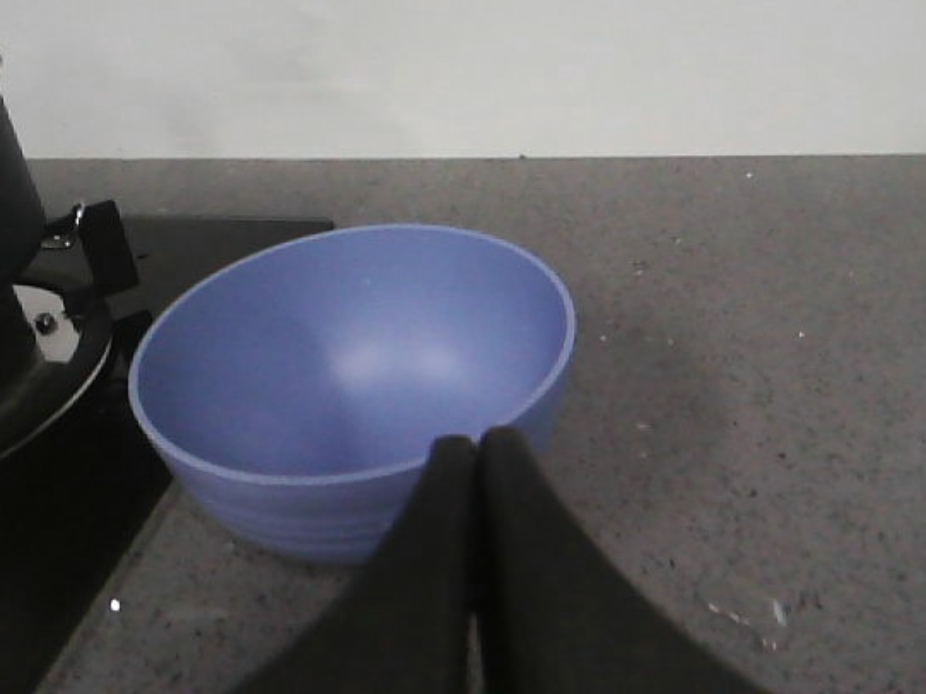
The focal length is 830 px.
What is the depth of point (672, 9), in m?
0.51
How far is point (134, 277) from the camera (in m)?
0.43
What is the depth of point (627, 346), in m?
0.39
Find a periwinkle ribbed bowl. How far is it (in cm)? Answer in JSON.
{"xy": [296, 387], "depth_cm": 34.1}
